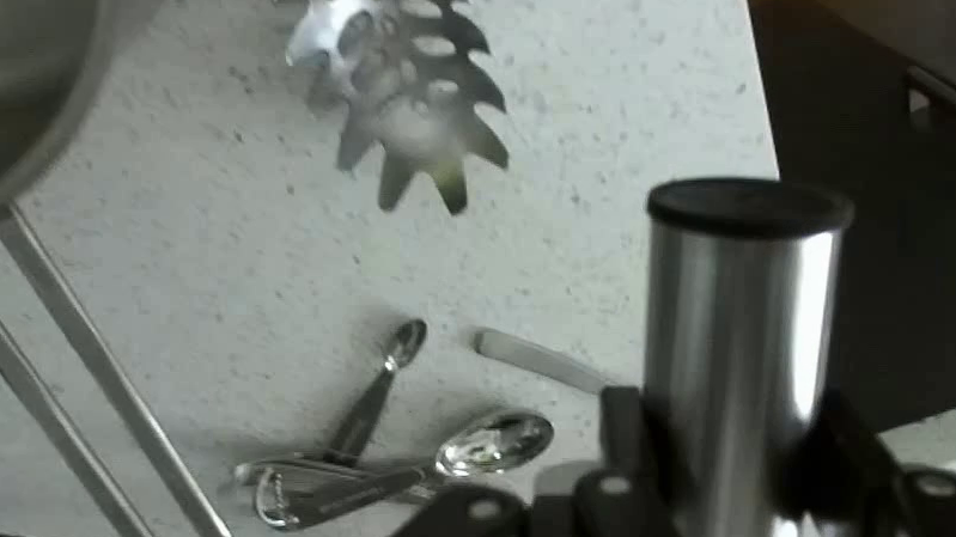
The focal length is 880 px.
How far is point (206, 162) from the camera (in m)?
0.30
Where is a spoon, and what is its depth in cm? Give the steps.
Pixel: (507, 434)
Edges: (286, 512), (551, 424)
Span in the image = sqrt((551 - 286)**2 + (512 - 424)**2) = 279 px
Real span ~ 12.4 cm
Depth = focal length * real span / span in the image = 880 * 12.4 / 279 = 39.1 cm
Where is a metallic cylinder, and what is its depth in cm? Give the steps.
Pixel: (747, 231)
Edges: (644, 389), (814, 415)
Span in the image = sqrt((814 - 644)**2 + (415 - 389)**2) = 172 px
Real span ~ 2.9 cm
Depth = focal length * real span / span in the image = 880 * 2.9 / 172 = 14.8 cm
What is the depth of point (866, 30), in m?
0.98
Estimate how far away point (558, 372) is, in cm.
37.3
